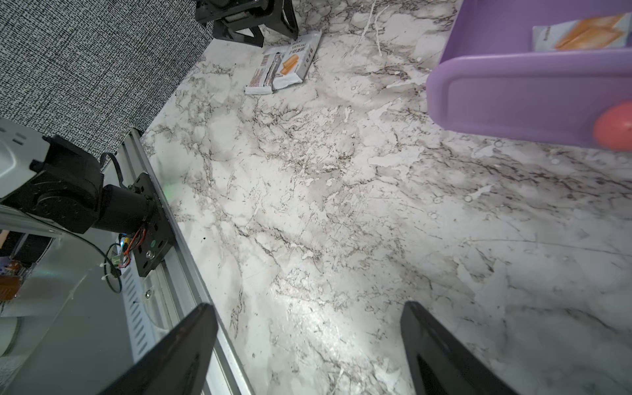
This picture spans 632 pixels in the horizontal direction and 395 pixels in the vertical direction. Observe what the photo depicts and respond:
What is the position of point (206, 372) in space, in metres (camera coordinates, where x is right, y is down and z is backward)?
(-0.041, 0.069, -0.090)

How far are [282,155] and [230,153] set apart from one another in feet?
0.335

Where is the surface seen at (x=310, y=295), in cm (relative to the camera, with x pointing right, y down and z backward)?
(0.3, 8.9, -20.2)

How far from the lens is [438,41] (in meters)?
0.239

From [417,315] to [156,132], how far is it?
59.4 cm

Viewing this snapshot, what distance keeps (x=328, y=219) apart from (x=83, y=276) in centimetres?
49.3

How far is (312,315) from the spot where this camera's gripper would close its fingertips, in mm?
111

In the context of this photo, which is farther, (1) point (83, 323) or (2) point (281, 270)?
(1) point (83, 323)

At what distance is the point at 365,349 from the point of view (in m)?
0.167

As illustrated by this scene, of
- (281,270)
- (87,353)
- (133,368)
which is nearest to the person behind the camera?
(133,368)

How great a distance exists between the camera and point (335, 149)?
0.249m

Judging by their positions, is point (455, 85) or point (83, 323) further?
point (83, 323)

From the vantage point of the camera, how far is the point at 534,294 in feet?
0.447

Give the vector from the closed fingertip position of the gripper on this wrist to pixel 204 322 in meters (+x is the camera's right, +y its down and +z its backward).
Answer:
(-0.042, -0.001, 0.006)

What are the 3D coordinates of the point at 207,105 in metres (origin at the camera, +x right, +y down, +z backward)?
(-0.196, -0.157, -0.434)

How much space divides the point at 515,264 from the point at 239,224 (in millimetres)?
257

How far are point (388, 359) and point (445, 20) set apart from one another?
31.6 centimetres

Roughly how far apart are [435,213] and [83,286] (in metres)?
0.568

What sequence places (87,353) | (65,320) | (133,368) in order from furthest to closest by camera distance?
(65,320), (87,353), (133,368)

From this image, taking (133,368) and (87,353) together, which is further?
(87,353)

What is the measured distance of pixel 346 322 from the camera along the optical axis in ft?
0.589

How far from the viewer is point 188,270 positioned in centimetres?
28.9

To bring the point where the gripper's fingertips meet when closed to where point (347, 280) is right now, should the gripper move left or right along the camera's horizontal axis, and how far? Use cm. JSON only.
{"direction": "right", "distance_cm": 3.4}

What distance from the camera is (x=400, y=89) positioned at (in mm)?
239

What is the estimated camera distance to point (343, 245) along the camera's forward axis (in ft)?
0.670

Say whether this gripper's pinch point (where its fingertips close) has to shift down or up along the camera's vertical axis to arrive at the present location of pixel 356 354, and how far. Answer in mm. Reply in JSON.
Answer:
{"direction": "down", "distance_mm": 65}

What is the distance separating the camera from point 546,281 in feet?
0.446
